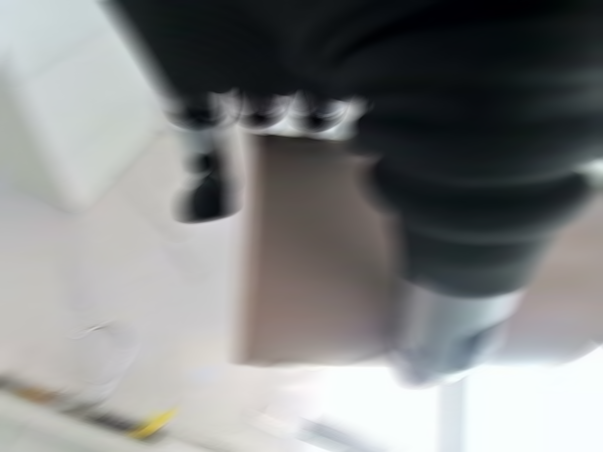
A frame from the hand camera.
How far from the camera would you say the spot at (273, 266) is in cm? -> It's roughly 9.4 centimetres from the lens.
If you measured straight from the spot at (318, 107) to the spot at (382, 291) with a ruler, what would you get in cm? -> I get 7.4 centimetres.
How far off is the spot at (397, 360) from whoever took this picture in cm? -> The camera is 10.1 centimetres from the spot at (397, 360).
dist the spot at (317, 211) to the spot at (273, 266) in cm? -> Somewhere around 2.3 centimetres.
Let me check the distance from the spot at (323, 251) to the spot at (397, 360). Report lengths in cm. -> It's about 4.6 centimetres.
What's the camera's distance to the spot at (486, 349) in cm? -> Roughly 8.2 centimetres.
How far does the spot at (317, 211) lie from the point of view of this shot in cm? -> It's 9.8 centimetres away.
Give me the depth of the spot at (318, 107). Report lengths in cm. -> Approximately 11.4 centimetres.
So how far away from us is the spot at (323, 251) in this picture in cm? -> I'd say 9.5 centimetres.
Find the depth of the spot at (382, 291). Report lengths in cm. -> About 9.5 centimetres from the camera.
